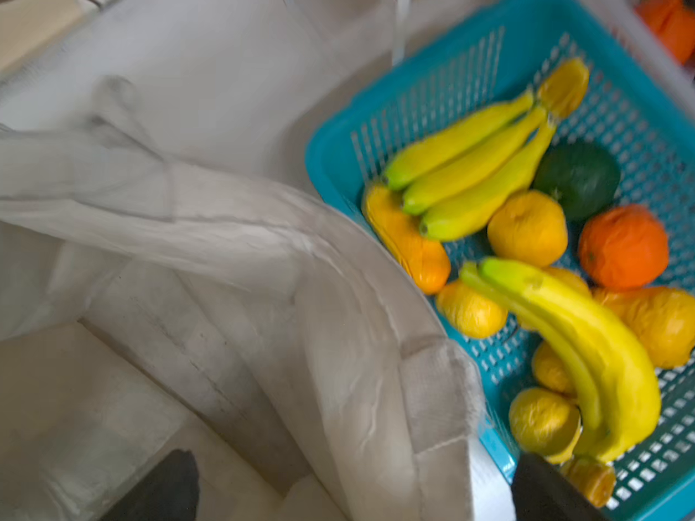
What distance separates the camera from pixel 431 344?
6.32 inches

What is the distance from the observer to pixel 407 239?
1.108 ft

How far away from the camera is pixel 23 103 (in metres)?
0.466

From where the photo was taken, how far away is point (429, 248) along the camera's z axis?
33.5 centimetres

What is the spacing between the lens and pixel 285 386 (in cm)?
35.0

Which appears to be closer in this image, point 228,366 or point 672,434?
point 672,434

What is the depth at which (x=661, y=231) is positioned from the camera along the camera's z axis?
308mm

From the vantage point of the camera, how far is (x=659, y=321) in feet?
0.981

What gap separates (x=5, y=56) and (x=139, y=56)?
0.180 m

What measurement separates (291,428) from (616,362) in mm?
268

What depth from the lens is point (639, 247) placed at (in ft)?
1.007

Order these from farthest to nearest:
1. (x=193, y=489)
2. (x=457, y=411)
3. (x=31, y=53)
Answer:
1. (x=31, y=53)
2. (x=457, y=411)
3. (x=193, y=489)

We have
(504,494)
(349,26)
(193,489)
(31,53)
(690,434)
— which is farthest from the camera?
(31,53)

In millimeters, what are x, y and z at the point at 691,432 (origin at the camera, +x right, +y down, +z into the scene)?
(252, 118, 262)

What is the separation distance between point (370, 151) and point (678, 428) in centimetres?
32.3

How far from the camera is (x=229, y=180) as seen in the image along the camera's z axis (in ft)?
0.549

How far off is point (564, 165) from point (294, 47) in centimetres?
32.4

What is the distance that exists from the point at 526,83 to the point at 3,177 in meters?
0.430

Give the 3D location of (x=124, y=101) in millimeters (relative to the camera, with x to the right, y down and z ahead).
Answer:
(-270, -180, 457)

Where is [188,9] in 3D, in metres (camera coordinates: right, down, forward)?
(-0.200, -0.296, 0.474)

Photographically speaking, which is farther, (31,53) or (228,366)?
(31,53)

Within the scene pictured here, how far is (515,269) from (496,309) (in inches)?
2.58

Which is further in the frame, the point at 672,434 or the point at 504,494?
the point at 504,494
